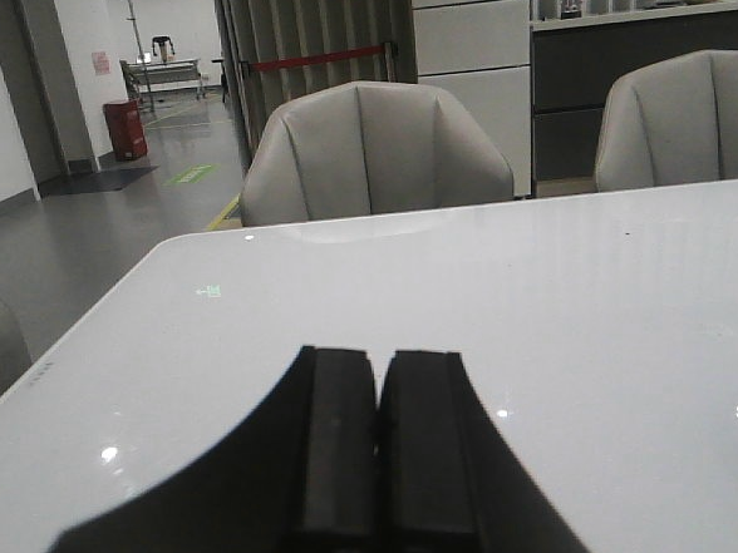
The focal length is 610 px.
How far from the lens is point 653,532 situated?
1.066 ft

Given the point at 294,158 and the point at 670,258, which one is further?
the point at 294,158

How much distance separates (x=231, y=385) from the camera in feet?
1.681

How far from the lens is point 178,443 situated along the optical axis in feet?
1.469

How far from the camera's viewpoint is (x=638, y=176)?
3.286ft

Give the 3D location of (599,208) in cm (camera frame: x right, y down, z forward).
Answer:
(31.1, -9.2, 82.4)

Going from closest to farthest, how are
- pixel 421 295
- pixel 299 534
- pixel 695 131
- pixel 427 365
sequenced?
pixel 299 534
pixel 427 365
pixel 421 295
pixel 695 131

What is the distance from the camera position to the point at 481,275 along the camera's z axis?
666 millimetres

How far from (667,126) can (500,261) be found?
21.30 inches

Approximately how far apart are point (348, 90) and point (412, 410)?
1152mm

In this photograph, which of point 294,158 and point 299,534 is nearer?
point 299,534

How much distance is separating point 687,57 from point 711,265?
62.3 cm

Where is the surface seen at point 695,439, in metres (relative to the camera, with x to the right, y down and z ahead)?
(0.203, 0.101, 0.385)

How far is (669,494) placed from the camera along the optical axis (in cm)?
34.7

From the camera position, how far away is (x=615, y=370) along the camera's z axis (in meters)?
0.466

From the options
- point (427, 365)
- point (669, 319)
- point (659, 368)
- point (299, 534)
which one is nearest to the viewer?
point (299, 534)

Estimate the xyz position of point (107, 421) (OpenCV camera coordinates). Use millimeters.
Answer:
(-200, 111, 484)

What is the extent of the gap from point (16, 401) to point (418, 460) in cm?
54.1

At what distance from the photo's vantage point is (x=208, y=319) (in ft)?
2.102

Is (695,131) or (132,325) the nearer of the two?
(132,325)

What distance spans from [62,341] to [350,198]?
63.9cm

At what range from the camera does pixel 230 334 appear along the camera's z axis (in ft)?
1.972

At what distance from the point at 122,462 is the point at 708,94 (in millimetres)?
1058
